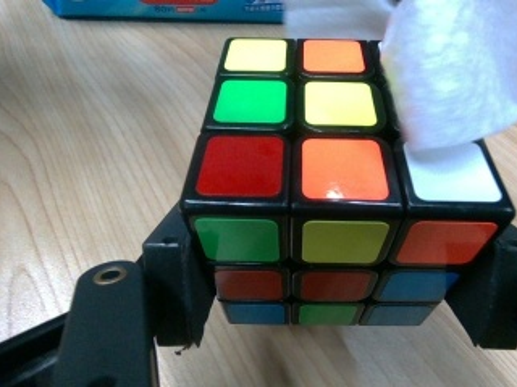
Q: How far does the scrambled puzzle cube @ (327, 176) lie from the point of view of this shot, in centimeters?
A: 6.7
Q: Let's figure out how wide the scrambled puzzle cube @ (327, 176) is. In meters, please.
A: 0.060
